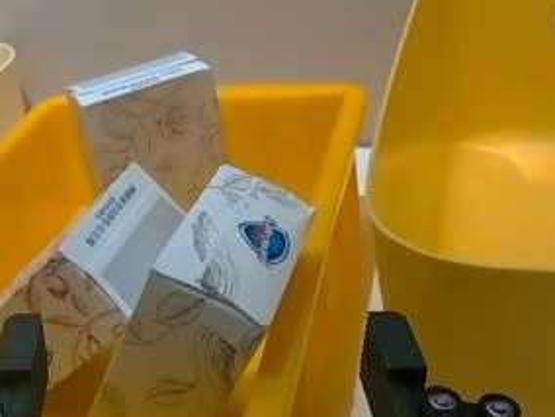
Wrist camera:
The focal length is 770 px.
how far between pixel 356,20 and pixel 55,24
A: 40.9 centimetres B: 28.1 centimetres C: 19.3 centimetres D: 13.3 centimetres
C
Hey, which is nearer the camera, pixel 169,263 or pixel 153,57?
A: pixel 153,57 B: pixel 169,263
B
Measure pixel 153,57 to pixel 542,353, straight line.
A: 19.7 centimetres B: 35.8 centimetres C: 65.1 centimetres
B
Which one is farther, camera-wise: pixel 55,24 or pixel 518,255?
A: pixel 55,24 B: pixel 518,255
A
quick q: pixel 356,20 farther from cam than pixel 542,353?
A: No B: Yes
B
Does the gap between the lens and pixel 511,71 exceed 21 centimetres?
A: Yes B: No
A
